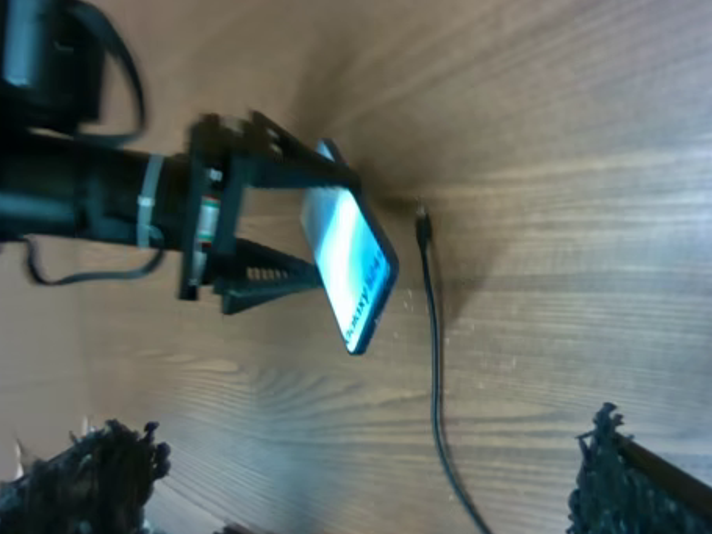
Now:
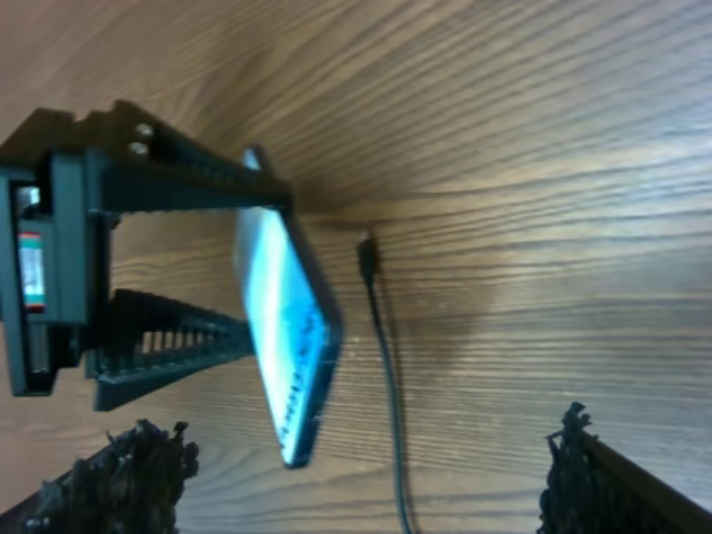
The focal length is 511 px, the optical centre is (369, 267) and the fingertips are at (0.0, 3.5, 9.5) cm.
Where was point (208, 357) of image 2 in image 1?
[295, 286]
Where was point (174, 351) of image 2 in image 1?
[274, 284]
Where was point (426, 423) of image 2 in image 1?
[459, 360]
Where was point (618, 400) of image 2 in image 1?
[607, 348]
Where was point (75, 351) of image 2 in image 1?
[212, 276]
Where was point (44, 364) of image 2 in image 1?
[197, 280]
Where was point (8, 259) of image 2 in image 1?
[195, 212]
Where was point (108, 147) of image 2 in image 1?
[259, 147]
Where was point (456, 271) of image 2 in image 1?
[490, 242]
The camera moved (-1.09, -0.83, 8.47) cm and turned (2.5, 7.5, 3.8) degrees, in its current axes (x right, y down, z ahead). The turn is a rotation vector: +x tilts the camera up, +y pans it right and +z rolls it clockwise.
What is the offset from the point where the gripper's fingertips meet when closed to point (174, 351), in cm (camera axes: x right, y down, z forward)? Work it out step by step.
Same point in image 1: (274, 284)
Lens distortion: small
Without the rotation = (274, 284) rotated by (-2.5, -7.5, -3.8) degrees = (204, 316)
Disparity in y = 316 - 351 = -35 px
Pixels from centre = 316 - 267 = 49 px
Depth = (focal length * move down - pixels from centre * move ahead) / disparity = (511 * (-0.83) - 49 * 8.47) / (-35) = (-424.13 - 415.03) / (-35) = -839.16 / (-35) = 24.0 cm
Right of the camera = (x - centre x) * depth / focal length = (174 - 369) * 24.0 / 511 = -9.2 cm
Down from the camera = (y - centre y) * depth / focal length = (351 - 267) * 24.0 / 511 = 3.9 cm
From the fingertips = (right, down, depth) - fingertips = (-9.2, 3.9, 24.0) - (0.0, 3.5, 9.5) = (-9.2, 0.4, 14.5) cm
Is that point where the fingertips would close? no
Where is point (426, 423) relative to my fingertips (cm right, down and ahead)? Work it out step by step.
Same point in image 1: (459, 360)
Lens distortion: small
Without the rotation = (459, 360) rotated by (-2.5, -7.5, -3.8) degrees = (398, 378)
Disparity in y = 378 - 423 = -45 px
Pixels from centre = 378 - 267 = 111 px
Depth = (focal length * move down - pixels from centre * move ahead) / disparity = (511 * (-0.83) - 111 * 8.47) / (-45) = (-424.13 - 940.17) / (-45) = -1364.3 / (-45) = 30.3 cm
Right of the camera = (x - centre x) * depth / focal length = (426 - 369) * 30.3 / 511 = 3.4 cm
Down from the camera = (y - centre y) * depth / focal length = (423 - 267) * 30.3 / 511 = 9.3 cm
From the fingertips = (right, down, depth) - fingertips = (3.4, 9.3, 30.3) - (0.0, 3.5, 9.5) = (3.4, 5.8, 20.8) cm
Is that point where the fingertips would close? no
